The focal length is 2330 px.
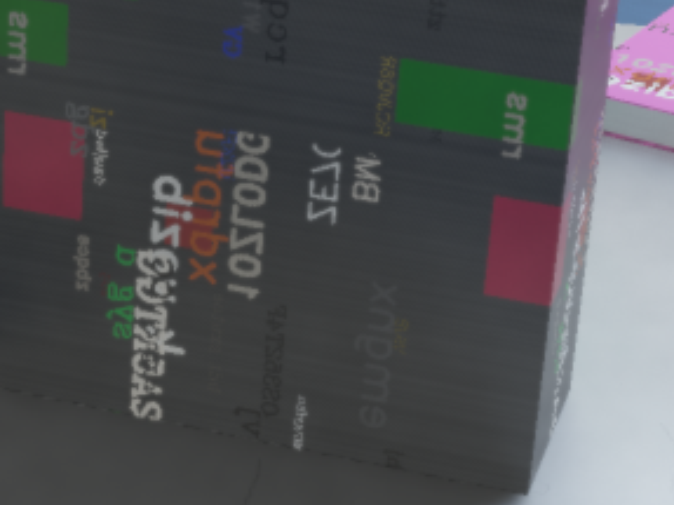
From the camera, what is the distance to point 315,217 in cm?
56.3

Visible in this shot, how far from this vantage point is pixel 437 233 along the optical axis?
21.89 inches

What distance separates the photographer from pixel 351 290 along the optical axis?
22.37 inches

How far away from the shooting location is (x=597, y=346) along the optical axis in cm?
65.6

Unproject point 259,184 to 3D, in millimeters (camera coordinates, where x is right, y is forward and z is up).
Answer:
(-19, 564, 16)

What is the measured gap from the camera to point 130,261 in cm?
58.2

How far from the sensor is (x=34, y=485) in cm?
56.5

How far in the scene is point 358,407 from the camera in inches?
22.85

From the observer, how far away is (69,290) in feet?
1.934

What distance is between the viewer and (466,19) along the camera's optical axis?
1.750 ft
